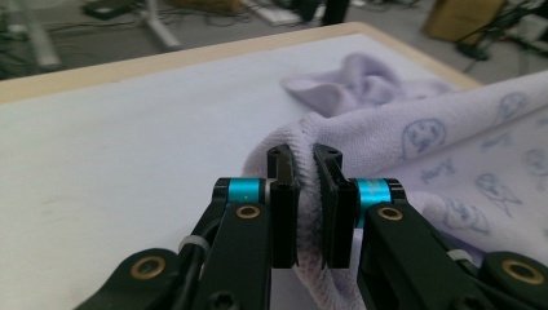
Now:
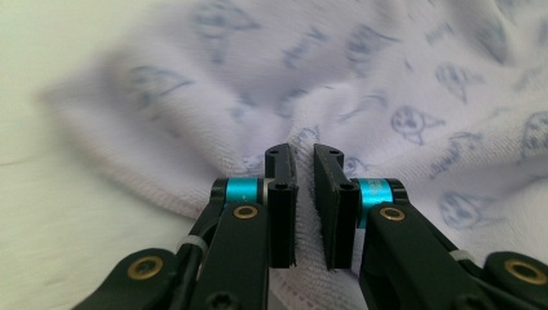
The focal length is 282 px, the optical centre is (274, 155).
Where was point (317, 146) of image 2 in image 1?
moved
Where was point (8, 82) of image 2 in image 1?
[112, 233]
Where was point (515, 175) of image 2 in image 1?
out of view
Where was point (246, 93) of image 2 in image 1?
hidden
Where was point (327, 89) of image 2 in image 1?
hidden
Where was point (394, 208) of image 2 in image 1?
on the gripper
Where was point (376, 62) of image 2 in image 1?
hidden
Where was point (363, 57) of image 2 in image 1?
hidden
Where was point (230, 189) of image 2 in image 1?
moved
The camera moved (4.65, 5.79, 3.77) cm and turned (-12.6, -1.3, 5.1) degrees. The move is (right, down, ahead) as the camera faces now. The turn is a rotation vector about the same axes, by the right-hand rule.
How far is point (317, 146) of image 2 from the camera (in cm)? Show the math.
In image 1: it moved, so can't triangulate
Depth by eye ≈ 10.4 cm
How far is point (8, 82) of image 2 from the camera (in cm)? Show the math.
In image 1: (112, 233)
Lens distortion: small
Corrected for the turn = (112, 233) rotated by (12.6, 1.3, -5.1) degrees = (131, 182)
Parallax in x = 131 - 8 = 123 px
Pixels from centre = 131 - 274 = -143 px
Depth = (focal length * move right - pixels from centre * move ahead) / parallax = (282 * 4.65 - (-143) * 3.77) / 123 = (1311.3 - (-539.11)) / 123 = 1850.41 / 123 = 15.0 cm
